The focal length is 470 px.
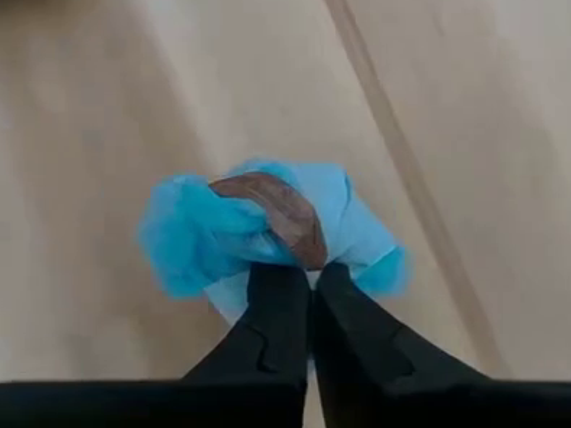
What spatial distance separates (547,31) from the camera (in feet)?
0.478

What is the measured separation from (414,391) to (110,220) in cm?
11.4

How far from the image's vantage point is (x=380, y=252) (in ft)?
0.385

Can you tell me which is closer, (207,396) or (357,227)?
(207,396)

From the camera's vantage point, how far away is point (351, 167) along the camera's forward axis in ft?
0.471

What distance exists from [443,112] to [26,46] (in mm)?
135

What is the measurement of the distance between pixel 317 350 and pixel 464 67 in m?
0.103

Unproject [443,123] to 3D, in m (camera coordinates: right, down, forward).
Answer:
(0.048, -0.028, 0.144)

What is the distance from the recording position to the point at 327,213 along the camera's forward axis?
11.3cm

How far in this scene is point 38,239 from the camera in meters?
0.144

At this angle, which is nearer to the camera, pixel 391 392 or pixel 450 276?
pixel 391 392

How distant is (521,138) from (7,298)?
0.165m

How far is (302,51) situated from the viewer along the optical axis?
14.7 centimetres

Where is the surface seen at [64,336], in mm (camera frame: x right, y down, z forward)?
(-68, 37, 141)

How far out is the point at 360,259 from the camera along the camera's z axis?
11.3cm

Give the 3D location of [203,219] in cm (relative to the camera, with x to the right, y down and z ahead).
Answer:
(-1.9, 0.1, 10.9)

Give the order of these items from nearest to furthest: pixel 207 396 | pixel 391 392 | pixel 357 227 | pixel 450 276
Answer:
1. pixel 207 396
2. pixel 391 392
3. pixel 357 227
4. pixel 450 276

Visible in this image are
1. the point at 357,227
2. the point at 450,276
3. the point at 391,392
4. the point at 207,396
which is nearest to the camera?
the point at 207,396

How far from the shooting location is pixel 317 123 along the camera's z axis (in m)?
0.145

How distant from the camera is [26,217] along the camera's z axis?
0.144 metres

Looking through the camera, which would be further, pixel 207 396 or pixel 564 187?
pixel 564 187

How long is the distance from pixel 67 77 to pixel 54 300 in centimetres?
7.1
